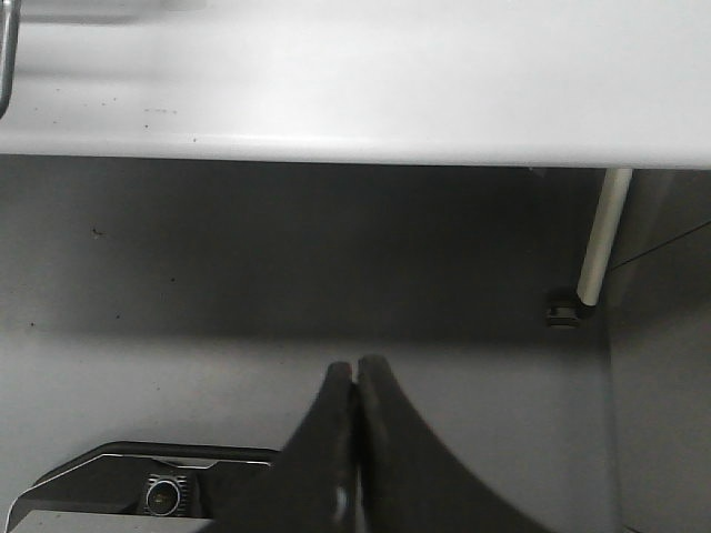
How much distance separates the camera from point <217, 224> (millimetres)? 1127 mm.
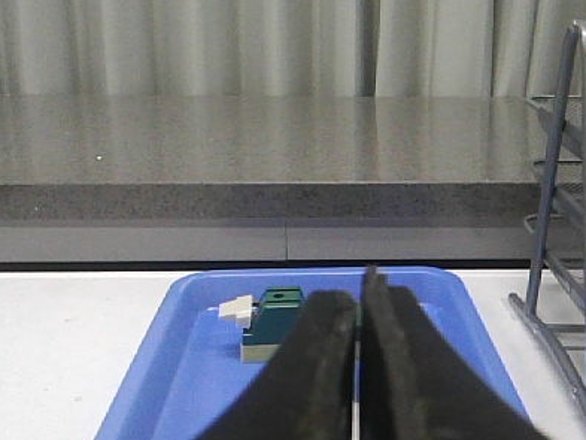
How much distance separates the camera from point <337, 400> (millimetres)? 90 mm.
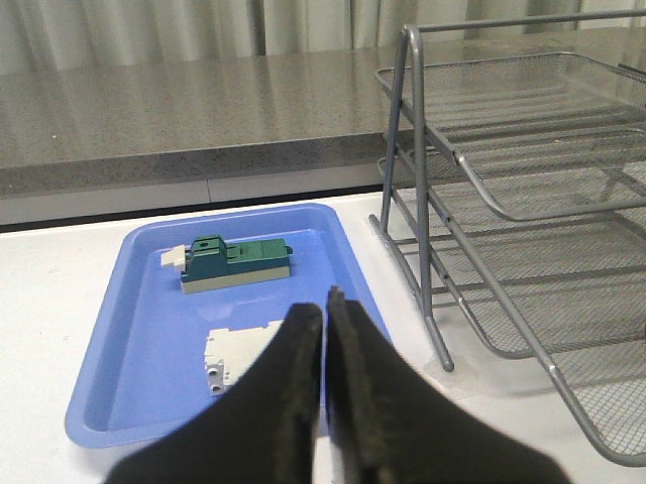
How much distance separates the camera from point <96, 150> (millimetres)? 682 mm.
